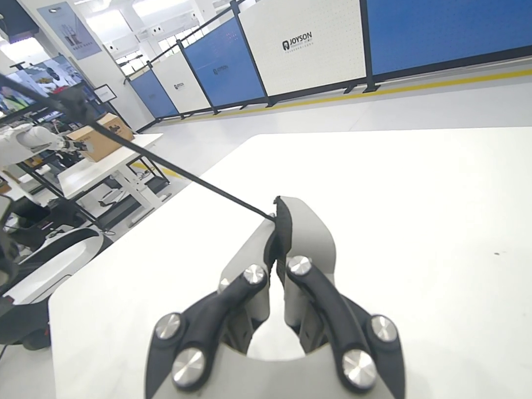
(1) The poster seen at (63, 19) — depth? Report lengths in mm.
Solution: Approx. 3622 millimetres
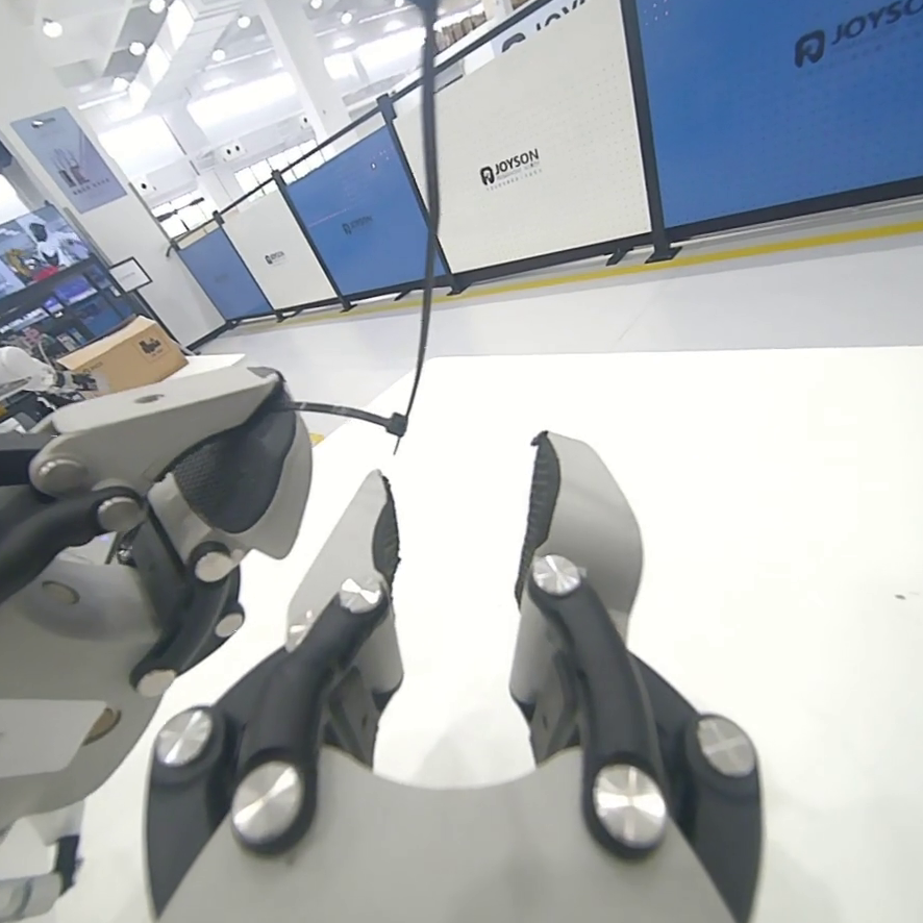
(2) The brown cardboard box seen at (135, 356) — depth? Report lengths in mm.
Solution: Approx. 1422 millimetres
